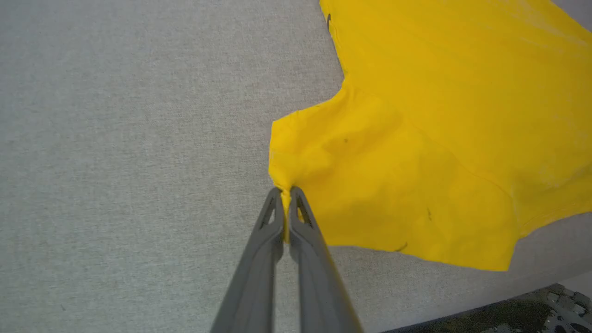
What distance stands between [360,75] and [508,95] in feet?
0.42

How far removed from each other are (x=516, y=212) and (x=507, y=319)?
0.08 meters

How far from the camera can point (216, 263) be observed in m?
0.16

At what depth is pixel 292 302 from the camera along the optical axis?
159mm

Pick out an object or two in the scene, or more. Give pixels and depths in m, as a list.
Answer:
- garment [440,138]: 0.179 m

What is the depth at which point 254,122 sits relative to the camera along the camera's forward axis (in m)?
0.18

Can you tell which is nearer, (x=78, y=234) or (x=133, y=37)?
(x=78, y=234)

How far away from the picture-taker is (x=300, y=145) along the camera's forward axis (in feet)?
0.52

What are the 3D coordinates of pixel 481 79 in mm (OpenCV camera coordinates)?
(162, -69, 195)

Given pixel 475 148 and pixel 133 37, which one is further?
pixel 133 37

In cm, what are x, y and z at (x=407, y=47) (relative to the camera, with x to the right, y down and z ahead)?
(10.0, -9.9, 20.3)

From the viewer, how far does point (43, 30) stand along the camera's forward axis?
0.710 feet

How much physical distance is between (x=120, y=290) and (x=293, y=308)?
0.12 meters

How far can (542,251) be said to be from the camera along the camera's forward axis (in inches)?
6.80

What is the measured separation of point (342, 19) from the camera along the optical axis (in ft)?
0.70

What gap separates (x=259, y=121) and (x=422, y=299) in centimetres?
17.6

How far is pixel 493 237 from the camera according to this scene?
0.506ft

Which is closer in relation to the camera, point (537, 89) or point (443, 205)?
point (443, 205)
